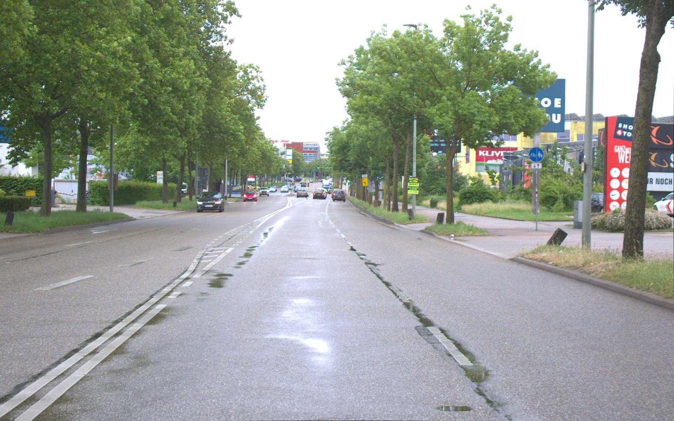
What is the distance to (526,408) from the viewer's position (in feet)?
27.7

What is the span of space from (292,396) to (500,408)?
1.55 metres

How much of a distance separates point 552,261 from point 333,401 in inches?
640

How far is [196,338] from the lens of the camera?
12353mm

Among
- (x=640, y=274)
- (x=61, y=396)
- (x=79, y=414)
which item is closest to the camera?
(x=79, y=414)

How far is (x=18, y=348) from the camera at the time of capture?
11767 mm

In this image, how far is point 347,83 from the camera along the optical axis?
219 ft

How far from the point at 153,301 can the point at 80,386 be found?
292 inches

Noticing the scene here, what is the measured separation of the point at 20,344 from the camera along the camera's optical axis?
469 inches

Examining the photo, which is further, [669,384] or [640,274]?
[640,274]

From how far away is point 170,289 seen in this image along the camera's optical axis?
1834cm

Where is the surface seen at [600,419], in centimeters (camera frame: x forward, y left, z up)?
(817, -180, -144)

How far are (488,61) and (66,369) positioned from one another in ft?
119

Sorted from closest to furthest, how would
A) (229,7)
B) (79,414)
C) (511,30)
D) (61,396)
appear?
1. (79,414)
2. (61,396)
3. (511,30)
4. (229,7)

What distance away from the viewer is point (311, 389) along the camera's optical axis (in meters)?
9.30

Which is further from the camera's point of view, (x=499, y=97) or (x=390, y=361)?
(x=499, y=97)

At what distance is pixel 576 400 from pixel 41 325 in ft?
22.6

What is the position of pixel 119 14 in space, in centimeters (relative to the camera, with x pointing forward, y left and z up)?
(4314, 770, 684)

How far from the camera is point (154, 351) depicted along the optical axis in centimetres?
1148

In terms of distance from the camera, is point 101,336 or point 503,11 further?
point 503,11

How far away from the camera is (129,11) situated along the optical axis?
43366 mm

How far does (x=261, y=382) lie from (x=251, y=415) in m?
1.40

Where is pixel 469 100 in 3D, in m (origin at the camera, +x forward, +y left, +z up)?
(43.28, -4.85, 3.77)
